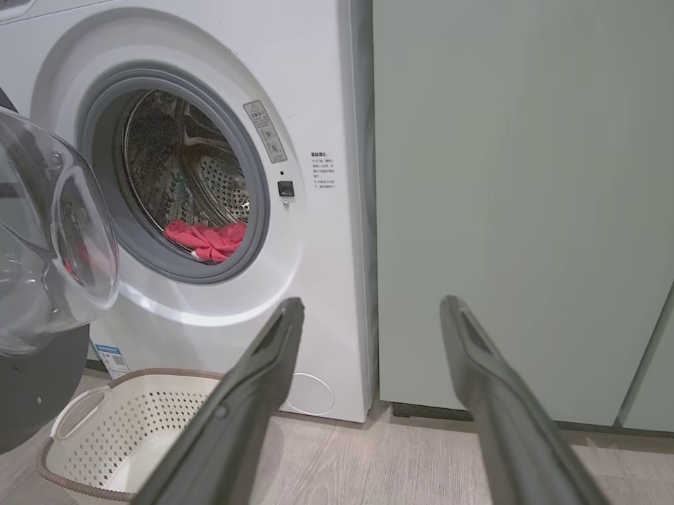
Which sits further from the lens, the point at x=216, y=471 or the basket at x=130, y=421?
the basket at x=130, y=421
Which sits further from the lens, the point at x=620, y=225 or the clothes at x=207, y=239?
the clothes at x=207, y=239
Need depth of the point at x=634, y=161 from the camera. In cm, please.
around 39.6 cm
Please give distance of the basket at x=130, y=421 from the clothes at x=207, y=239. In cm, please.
around 40.0 cm
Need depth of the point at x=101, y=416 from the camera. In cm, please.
around 64.9 cm
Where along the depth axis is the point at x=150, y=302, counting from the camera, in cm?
around 71.3 cm
